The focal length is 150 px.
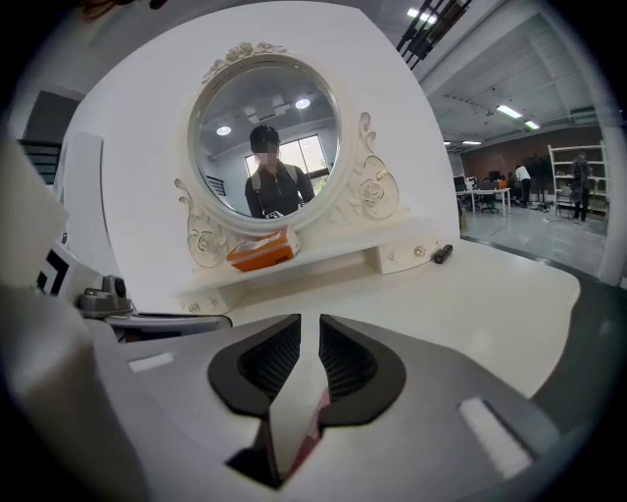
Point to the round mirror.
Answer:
[263, 148]

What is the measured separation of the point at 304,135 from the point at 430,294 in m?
0.485

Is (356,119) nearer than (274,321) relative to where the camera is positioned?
No

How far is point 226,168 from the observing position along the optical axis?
0.382 metres

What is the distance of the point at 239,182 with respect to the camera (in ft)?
1.295

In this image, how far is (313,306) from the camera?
28.4 centimetres

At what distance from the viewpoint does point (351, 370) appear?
2.66 inches

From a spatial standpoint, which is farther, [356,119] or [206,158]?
[206,158]

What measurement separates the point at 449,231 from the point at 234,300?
2.475 ft

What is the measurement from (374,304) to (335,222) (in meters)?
0.234

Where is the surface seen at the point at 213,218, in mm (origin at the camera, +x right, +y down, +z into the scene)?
(-283, -81, 373)

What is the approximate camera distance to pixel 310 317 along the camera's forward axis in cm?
25.4

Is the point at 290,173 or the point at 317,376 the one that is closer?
the point at 317,376

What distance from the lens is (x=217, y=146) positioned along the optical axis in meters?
0.364

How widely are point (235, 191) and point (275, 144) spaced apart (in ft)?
0.598

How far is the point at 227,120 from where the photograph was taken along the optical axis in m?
0.347

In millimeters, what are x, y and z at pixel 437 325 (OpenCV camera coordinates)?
(168, 106, 149)

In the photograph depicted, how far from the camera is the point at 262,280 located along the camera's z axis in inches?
16.77
